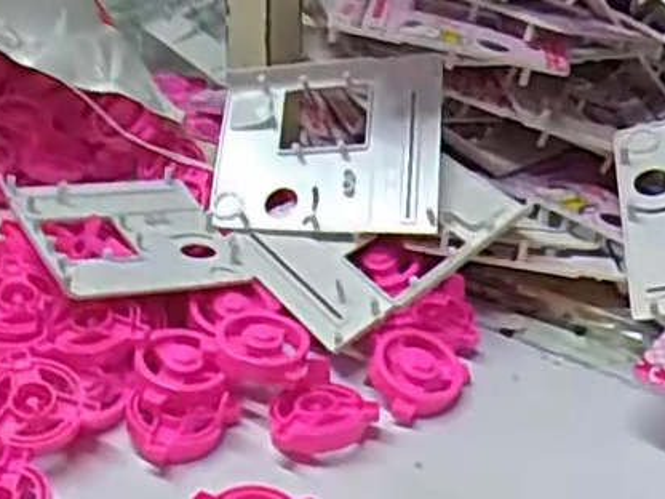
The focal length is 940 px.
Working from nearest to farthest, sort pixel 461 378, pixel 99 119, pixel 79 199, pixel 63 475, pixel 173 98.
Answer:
pixel 63 475 < pixel 461 378 < pixel 79 199 < pixel 99 119 < pixel 173 98

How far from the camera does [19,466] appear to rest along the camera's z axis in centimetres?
42.6

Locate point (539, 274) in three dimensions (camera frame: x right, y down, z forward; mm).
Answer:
(120, 14, 547)

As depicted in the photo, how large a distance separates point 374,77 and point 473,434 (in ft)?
0.774

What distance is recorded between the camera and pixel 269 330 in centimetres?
48.8

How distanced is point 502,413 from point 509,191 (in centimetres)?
14.6

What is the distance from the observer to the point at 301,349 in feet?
1.581

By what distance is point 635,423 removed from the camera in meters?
0.482

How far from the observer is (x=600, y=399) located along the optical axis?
496mm

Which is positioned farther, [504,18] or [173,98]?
[173,98]

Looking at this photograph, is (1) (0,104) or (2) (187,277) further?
(1) (0,104)

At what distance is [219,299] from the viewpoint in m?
0.516

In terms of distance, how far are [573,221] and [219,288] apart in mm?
211

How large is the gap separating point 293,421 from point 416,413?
0.065 metres

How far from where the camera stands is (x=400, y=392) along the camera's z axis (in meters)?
0.476

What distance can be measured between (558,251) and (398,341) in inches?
4.74

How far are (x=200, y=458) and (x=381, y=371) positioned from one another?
0.101 m

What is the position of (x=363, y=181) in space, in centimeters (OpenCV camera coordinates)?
(1.9, -4.1, 56.4)

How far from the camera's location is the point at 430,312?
536 millimetres

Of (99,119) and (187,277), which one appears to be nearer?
(187,277)

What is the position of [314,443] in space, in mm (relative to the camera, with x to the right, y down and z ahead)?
(-9, 92, 449)

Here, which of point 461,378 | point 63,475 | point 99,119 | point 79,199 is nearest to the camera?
point 63,475

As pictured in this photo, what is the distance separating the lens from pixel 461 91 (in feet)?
1.923
